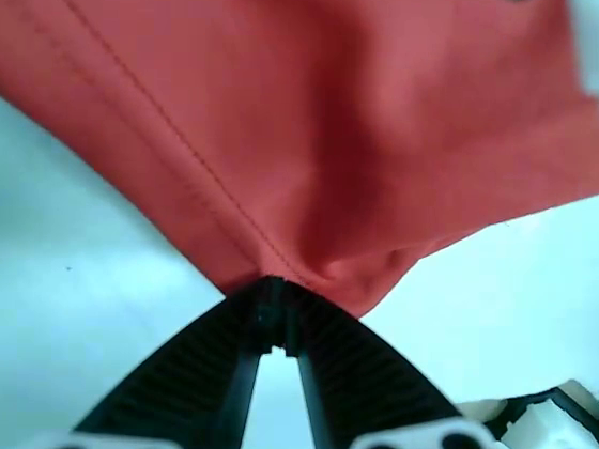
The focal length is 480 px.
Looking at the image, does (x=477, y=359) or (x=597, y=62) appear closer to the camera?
(x=597, y=62)

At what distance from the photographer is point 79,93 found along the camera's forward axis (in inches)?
4.22

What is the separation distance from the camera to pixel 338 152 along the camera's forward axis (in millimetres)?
125

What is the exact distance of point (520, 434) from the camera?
0.21 metres

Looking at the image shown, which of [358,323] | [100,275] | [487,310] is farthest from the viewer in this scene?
[487,310]

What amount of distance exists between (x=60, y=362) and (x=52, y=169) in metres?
0.07

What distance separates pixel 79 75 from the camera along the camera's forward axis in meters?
0.11

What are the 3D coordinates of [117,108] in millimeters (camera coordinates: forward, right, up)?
(109, -41, 26)

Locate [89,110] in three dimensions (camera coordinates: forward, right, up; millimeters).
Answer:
(109, -47, 25)

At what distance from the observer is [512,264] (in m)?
0.16

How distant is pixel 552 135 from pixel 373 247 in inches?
2.11

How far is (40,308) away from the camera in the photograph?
141 mm

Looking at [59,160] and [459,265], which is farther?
[459,265]

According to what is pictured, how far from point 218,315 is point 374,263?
4.9cm

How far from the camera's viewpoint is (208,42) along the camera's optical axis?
108mm

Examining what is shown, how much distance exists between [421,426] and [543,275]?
0.333 ft

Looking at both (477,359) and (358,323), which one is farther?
(477,359)

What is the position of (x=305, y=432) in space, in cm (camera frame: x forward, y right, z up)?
(19.5, 0.2, -8.4)

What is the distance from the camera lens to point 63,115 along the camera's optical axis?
0.359 feet

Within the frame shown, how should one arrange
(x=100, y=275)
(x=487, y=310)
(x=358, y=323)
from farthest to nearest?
1. (x=487, y=310)
2. (x=100, y=275)
3. (x=358, y=323)

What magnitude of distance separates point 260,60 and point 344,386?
0.07 meters

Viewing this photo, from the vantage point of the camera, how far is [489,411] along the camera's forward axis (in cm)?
21.7

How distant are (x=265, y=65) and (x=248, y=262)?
5.2 centimetres
